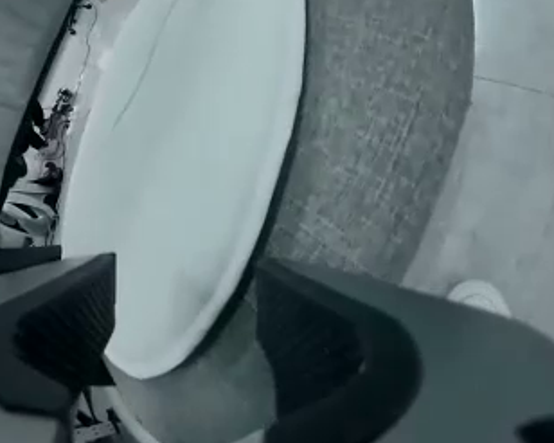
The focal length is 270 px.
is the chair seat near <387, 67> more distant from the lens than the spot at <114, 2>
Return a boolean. False
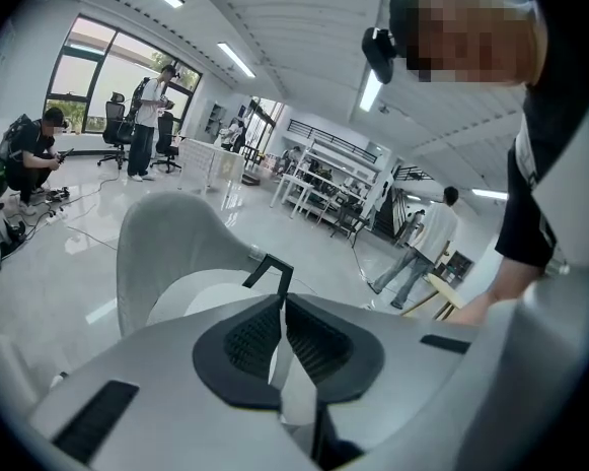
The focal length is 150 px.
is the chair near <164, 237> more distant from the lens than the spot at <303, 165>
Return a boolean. False
